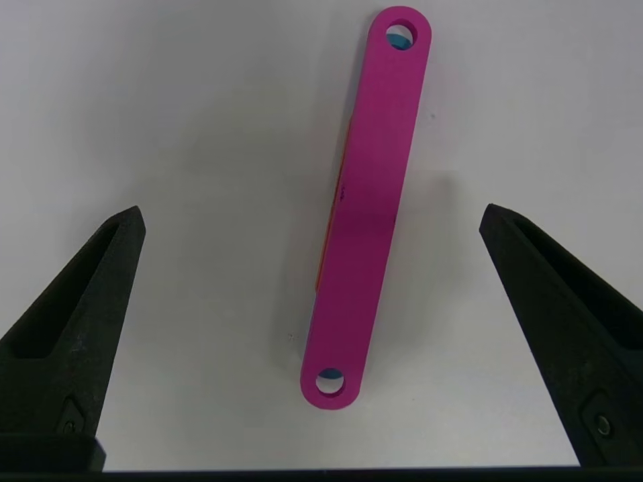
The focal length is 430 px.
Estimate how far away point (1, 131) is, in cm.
14.9
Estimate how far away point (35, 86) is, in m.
0.149
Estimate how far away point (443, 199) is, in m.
0.153
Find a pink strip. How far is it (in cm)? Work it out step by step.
Pixel: (392, 70)
Endpoints: (334, 201), (396, 214)
Size in pixels = sqrt((396 - 334)**2 + (214 - 201)**2) = 63 px
Actual size ~ 2.0 cm
Distance = focal length * actual size / size in pixels = 430 * 2.0 / 63 = 13.7 cm
